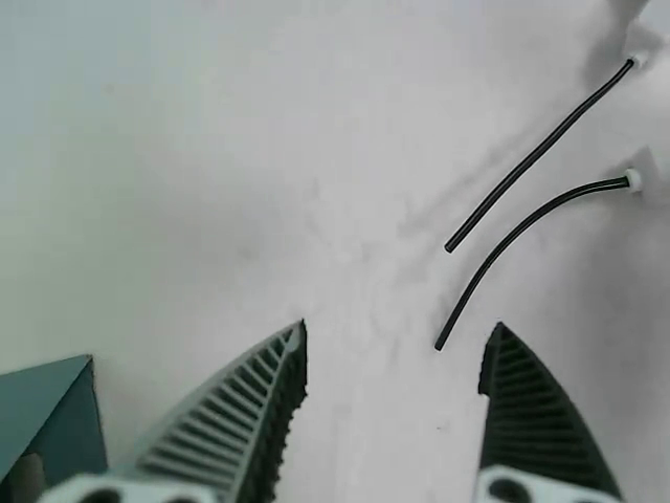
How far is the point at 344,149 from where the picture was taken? The depth is 24.0cm.
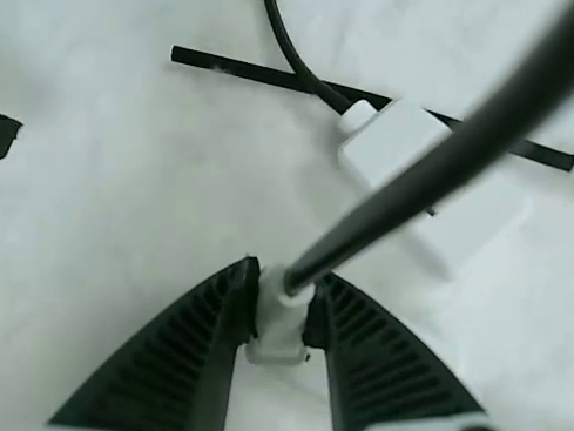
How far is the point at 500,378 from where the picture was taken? The depth is 14.7cm.
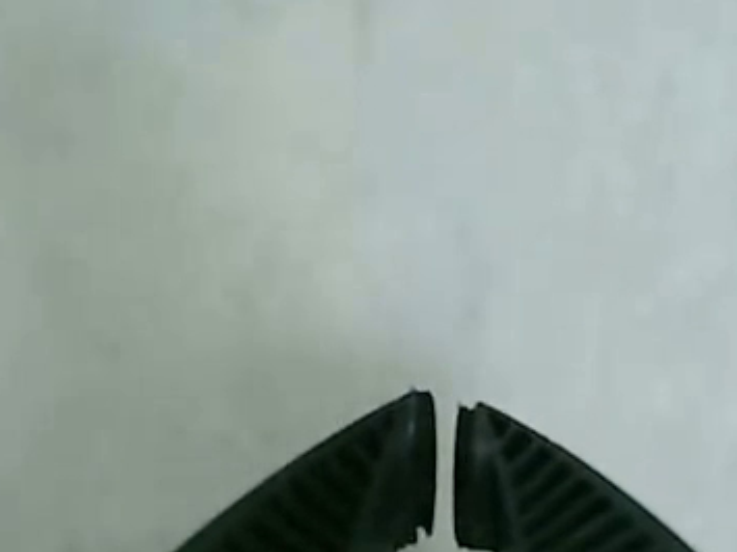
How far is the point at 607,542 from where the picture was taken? The depth is 9.8cm.
